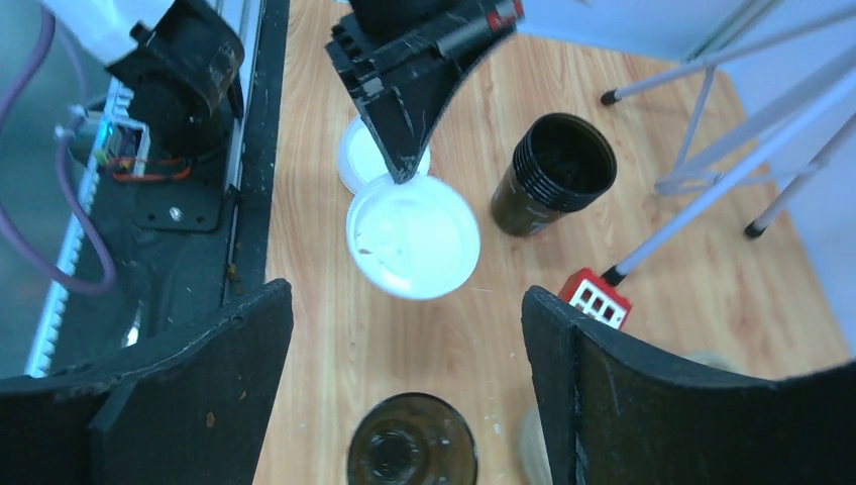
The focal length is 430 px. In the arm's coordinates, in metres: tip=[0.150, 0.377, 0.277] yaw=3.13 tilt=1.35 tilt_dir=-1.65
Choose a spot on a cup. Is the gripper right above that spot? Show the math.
Cup: pixel (562, 169)
Where the gripper would land: (332, 389)
Error right in the image ≈ 0.209 m
Error up in the image ≈ 0.216 m
Image right, in the arm's axes = (cos(yaw), sin(yaw)) = (cos(3.13), sin(3.13)) = (-1.000, 0.012)
Image up, in the arm's axes = (-sin(yaw), cos(yaw)) = (-0.012, -1.000)
Move = error right * image right + error up * image up = 0.209 * (-1.000, 0.012) + 0.216 * (-0.012, -1.000) = (-0.212, -0.213) m
New position = tip + move = (0.150, 0.377) + (-0.212, -0.213) = (-0.062, 0.164) m
Distance to move = sqrt((-0.212)^2 + (-0.213)^2) = 0.301 m
Lined up (within 0.02 m)? 0.301 >= 0.02, so no
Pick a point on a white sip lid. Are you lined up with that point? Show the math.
White sip lid: pixel (360, 162)
Where the gripper would land: (332, 389)
Error right in the image ≈ 0.003 m
Error up in the image ≈ 0.205 m
Image right, in the arm's axes = (cos(yaw), sin(yaw)) = (cos(3.13), sin(3.13)) = (-1.000, 0.012)
Image up, in the arm's axes = (-sin(yaw), cos(yaw)) = (-0.012, -1.000)
Move = error right * image right + error up * image up = 0.003 * (-1.000, 0.012) + 0.205 * (-0.012, -1.000) = (-0.005, -0.205) m
New position = tip + move = (0.150, 0.377) + (-0.005, -0.205) = (0.145, 0.172) m
Distance to move = sqrt((-0.005)^2 + (-0.205)^2) = 0.205 m
Lined up (within 0.02 m)? 0.205 >= 0.02, so no
